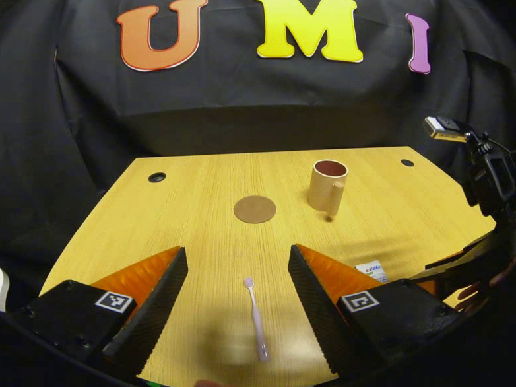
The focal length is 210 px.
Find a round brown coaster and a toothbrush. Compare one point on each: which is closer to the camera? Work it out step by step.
Round brown coaster: pixel (254, 209), depth ≈ 42.5 cm
Toothbrush: pixel (248, 281), depth ≈ 26.6 cm
Comparison: 26.6 < 42.5
Closer: toothbrush
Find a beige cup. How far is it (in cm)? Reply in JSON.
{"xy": [327, 182], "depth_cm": 37.7}
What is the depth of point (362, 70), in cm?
60.1
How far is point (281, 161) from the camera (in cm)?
63.3
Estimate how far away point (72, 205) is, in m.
0.575
